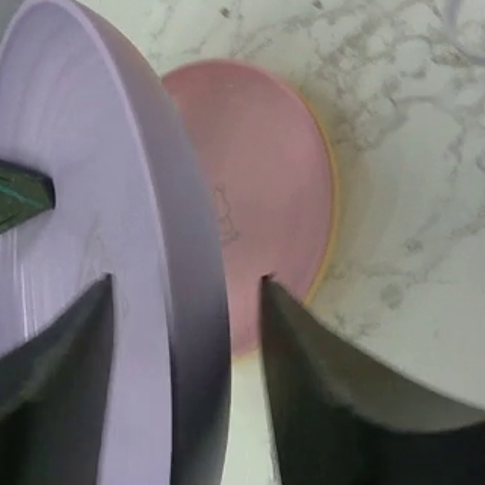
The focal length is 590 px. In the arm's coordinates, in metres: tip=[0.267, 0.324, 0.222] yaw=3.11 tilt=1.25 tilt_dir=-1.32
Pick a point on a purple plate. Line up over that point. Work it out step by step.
Purple plate: at (70, 240)
Where the gripper would land: (450, 338)
Error right in the image ≈ -0.093 m
Error up in the image ≈ 0.034 m
Image right, in the arm's axes = (cos(yaw), sin(yaw)) = (cos(3.11), sin(3.11)) = (-1.000, 0.032)
Image up, in the arm's axes = (-sin(yaw), cos(yaw)) = (-0.032, -1.000)
Move = error right · image right + error up · image up = -0.093 · (-1.000, 0.032) + 0.034 · (-0.032, -1.000) = (0.092, -0.037) m
Target = tip + move = (0.267, 0.324) + (0.092, -0.037) = (0.359, 0.287) m
Distance to move = √(0.092² + (-0.037)²) = 0.099 m
Lined up before the move (within 0.02 m)? 0.099 ≥ 0.02, so no
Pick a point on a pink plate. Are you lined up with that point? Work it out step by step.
Pink plate: at (259, 195)
Where the gripper would land: (450, 338)
Error right in the image ≈ -0.104 m
Error up in the image ≈ 0.095 m
Image right, in the arm's axes = (cos(yaw), sin(yaw)) = (cos(3.11), sin(3.11)) = (-1.000, 0.032)
Image up, in the arm's axes = (-sin(yaw), cos(yaw)) = (-0.032, -1.000)
Move = error right · image right + error up · image up = -0.104 · (-1.000, 0.032) + 0.095 · (-0.032, -1.000) = (0.101, -0.098) m
Target = tip + move = (0.267, 0.324) + (0.101, -0.098) = (0.368, 0.226) m
Distance to move = √(0.101² + (-0.098)²) = 0.141 m
Lined up (within 0.02 m)? 0.141 ≥ 0.02, so no
